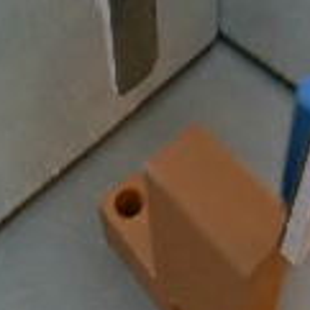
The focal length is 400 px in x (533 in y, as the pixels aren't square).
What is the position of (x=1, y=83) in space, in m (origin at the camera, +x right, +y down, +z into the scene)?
(-0.107, -0.037, 0.294)

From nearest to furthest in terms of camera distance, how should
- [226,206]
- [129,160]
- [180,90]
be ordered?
[226,206] → [129,160] → [180,90]

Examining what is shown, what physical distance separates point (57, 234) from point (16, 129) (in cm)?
6.4

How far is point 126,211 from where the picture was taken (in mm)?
274

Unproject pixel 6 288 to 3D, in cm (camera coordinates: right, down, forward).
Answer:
(-9.8, 6.6, 26.6)

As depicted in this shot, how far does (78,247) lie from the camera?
10.96 inches

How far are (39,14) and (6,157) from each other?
8.3 cm

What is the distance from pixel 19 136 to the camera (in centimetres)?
29.7

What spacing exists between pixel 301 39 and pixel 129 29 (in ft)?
0.73

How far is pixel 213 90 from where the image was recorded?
35.5 cm

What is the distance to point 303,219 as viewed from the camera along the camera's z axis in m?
0.12

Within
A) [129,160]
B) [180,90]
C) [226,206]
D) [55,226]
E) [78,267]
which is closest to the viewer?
[226,206]

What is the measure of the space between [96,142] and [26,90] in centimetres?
5.8

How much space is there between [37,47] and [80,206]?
0.303 feet

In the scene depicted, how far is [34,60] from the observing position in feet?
1.00

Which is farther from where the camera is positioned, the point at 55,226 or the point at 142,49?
the point at 55,226

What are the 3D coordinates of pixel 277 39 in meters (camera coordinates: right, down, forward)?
(0.107, -0.074, 0.353)

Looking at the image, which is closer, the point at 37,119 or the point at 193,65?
the point at 37,119

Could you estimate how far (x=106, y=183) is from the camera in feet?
1.01

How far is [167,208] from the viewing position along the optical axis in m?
0.17

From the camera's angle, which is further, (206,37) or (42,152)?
(206,37)

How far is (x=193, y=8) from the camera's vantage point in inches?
14.49

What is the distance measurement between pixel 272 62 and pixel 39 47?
0.632 feet
